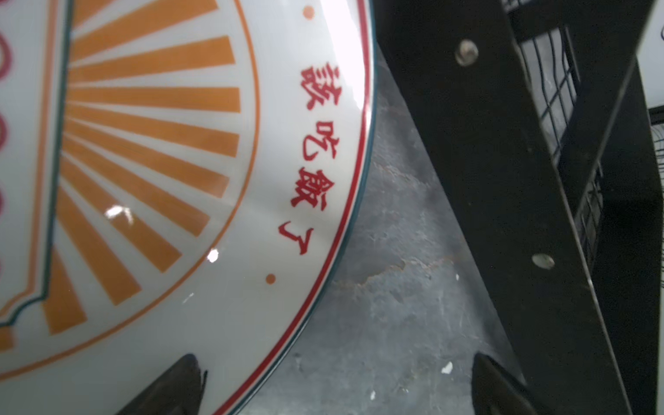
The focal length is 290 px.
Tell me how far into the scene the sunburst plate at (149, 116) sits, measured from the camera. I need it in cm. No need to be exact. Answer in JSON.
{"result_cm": 9}
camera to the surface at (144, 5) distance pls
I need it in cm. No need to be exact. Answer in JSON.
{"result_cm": 8}
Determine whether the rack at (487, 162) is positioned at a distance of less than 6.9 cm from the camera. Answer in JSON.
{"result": false}
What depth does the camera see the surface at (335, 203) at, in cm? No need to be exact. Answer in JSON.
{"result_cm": 12}
